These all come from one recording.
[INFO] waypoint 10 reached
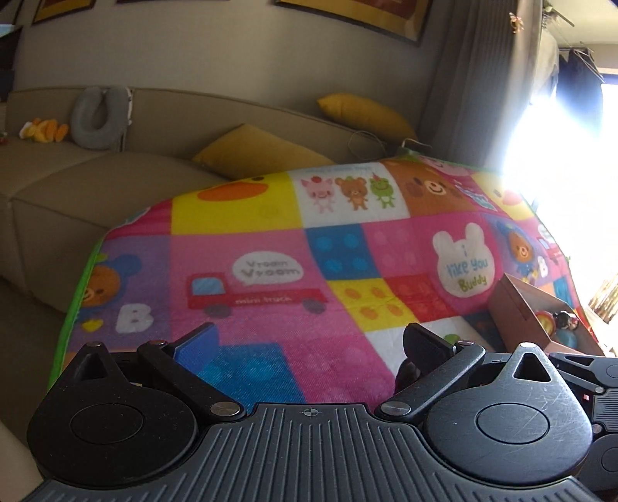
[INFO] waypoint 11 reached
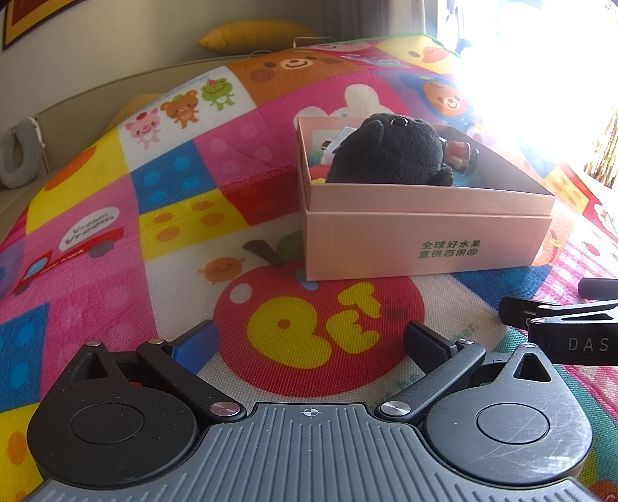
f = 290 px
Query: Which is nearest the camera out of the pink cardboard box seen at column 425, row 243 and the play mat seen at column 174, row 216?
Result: the pink cardboard box
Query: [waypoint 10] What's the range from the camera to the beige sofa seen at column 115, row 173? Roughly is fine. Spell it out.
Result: seventy-four centimetres
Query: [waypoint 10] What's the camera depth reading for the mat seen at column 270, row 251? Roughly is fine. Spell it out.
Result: thirty-nine centimetres
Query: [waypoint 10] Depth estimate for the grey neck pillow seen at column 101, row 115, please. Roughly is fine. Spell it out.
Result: eighty-six centimetres
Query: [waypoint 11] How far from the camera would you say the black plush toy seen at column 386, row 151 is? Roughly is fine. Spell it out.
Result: fifteen centimetres
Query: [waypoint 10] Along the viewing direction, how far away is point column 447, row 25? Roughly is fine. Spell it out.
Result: ninety-three centimetres
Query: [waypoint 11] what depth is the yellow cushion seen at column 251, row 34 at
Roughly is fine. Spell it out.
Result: seventy-three centimetres
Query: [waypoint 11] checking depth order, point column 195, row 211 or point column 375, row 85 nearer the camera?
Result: point column 195, row 211
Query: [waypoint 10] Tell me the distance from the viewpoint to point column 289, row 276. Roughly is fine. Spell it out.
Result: thirty-six centimetres
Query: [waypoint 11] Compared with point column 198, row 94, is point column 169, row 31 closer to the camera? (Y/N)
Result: N
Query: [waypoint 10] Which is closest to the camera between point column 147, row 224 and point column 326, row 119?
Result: point column 147, row 224
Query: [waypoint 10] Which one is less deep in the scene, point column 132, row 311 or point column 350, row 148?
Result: point column 132, row 311
